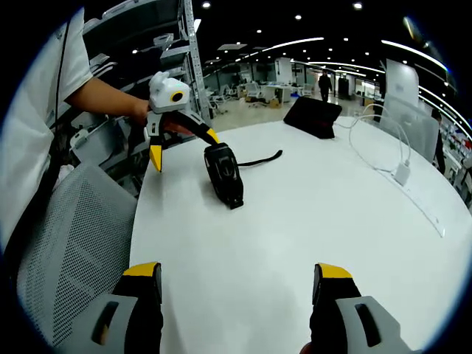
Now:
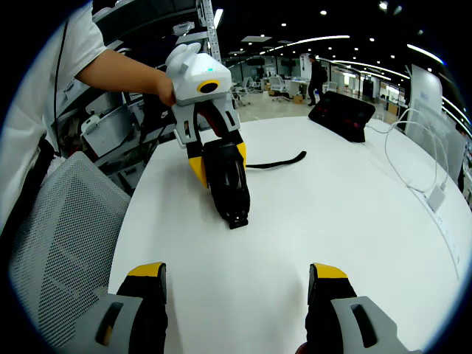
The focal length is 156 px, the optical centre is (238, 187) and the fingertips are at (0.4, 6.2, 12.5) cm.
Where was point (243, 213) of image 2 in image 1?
[239, 197]
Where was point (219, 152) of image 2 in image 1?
[217, 153]
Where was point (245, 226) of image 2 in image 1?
[241, 206]
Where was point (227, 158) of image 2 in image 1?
[224, 156]
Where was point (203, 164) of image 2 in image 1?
[206, 162]
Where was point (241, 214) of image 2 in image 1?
[237, 197]
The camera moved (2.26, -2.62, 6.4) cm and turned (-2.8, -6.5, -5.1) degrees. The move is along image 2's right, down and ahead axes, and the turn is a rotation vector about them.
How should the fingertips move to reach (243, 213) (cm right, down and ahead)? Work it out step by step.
Same point in image 1: (239, 197)
Lens distortion: small
Corrected for the turn = (239, 197) rotated by (2.8, 6.5, 5.1) degrees = (256, 190)
Parallax in y = 190 - 213 = -23 px
Pixels from centre = 190 - 187 = 3 px
Depth = (focal length × move down - pixels from centre × move ahead) / parallax = (156 × (-2.62) - 3 × 6.4) / (-23) = (-408.72 - 19.2) / (-23) = -427.92 / (-23) = 18.6 cm
Right of the camera = (x - centre x) × depth / focal length = (243 - 238) × 18.6 / 156 = 0.6 cm
Down from the camera = (y - centre y) × depth / focal length = (213 - 187) × 18.6 / 156 = 3.1 cm
Offset = (right, down, depth) - fingertips = (0.6, 3.1, 18.6) - (0.4, 6.2, 12.5) = (0.2, -3.1, 6.1) cm
Between the fingers? no
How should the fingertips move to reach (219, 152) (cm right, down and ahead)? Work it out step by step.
Same point in image 1: (217, 153)
Lens distortion: small
Corrected for the turn = (217, 153) rotated by (2.8, 6.5, 5.1) degrees = (238, 144)
Parallax in x = 238 - 219 = 19 px
Pixels from centre = 238 - 238 = 0 px
Depth = (focal length × move right - pixels from centre × move ahead) / parallax = (156 × 2.26 - 0 × 6.4) / 19 = (352.56 - 0) / 19 = 352.56 / 19 = 18.6 cm
Right of the camera ≈ -2.3 cm
Down from the camera ≈ -4.4 cm
Offset = (right, down, depth) - fingertips = (-2.3, -4.4, 18.6) - (0.4, 6.2, 12.5) = (-2.7, -10.6, 6.1) cm
Between the fingers? no
